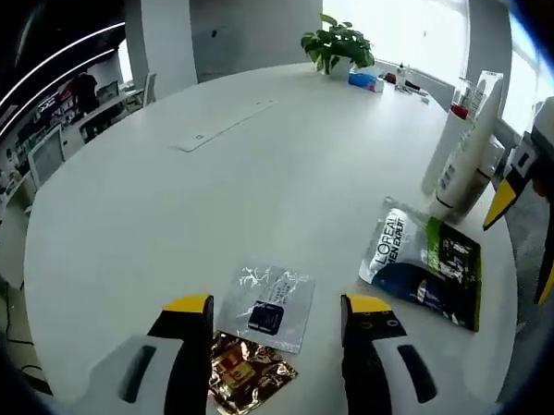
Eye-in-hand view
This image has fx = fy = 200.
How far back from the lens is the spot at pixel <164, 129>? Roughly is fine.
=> 37 centimetres.
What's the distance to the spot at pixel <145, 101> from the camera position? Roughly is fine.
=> 118 centimetres.
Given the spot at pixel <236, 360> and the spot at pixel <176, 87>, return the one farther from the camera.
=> The spot at pixel <176, 87>.
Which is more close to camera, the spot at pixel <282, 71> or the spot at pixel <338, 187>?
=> The spot at pixel <338, 187>.
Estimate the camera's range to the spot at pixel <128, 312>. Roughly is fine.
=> 12 centimetres.
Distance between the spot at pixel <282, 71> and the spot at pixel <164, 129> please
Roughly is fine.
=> 81 centimetres.
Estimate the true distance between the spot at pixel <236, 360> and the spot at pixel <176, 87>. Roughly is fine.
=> 299 centimetres.
